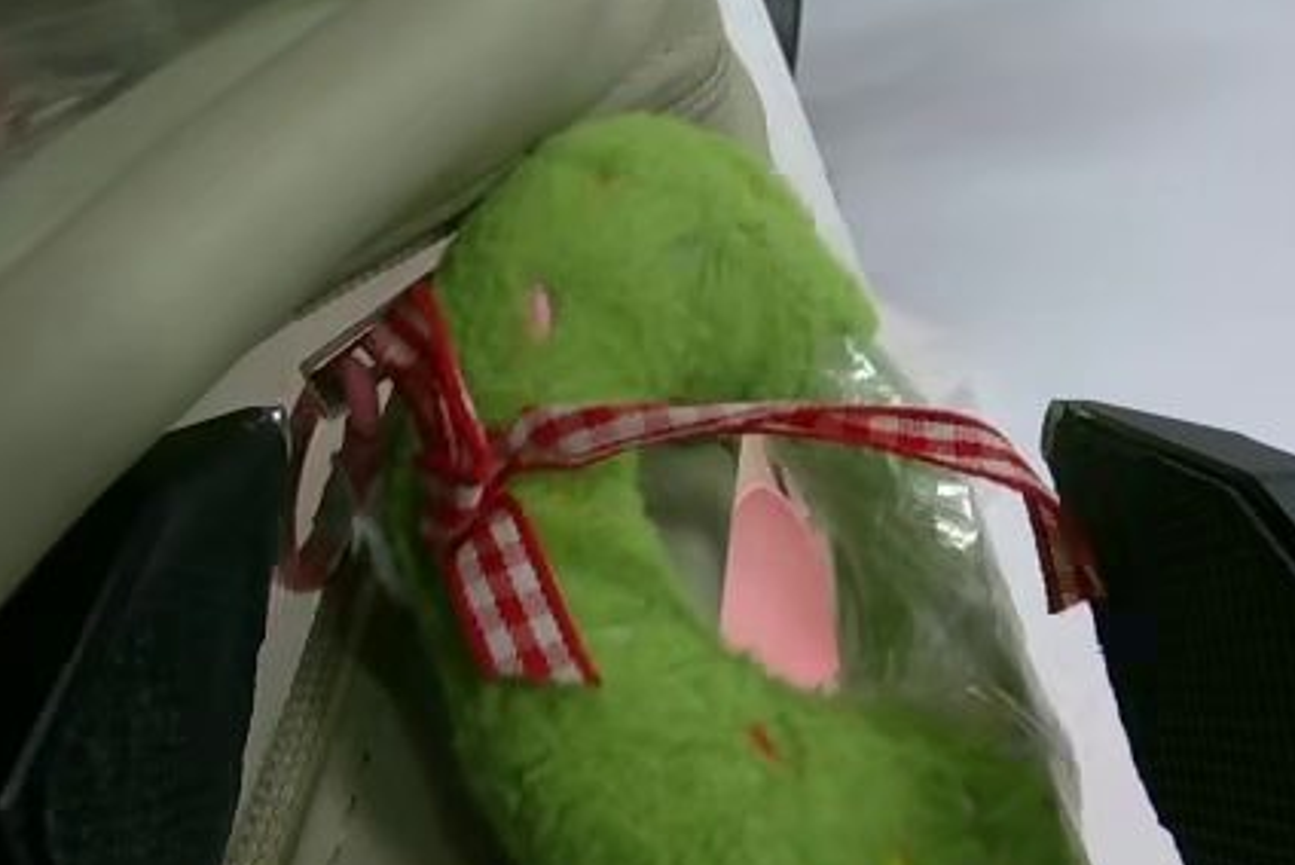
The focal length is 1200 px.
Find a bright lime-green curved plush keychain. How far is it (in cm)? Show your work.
Position in the image: (737, 716)
Opposite edges: (486, 818), (992, 427)
Size in the image = √((992 − 486)² + (818 − 427)²) = 639 px
True size ≈ 4.8 cm
Distance from the camera = focal length × true size ÷ size in the image = 1200 × 4.8 ÷ 639 = 9.0 cm
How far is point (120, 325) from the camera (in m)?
0.07
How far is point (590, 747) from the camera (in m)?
0.09
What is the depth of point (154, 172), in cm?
7.1
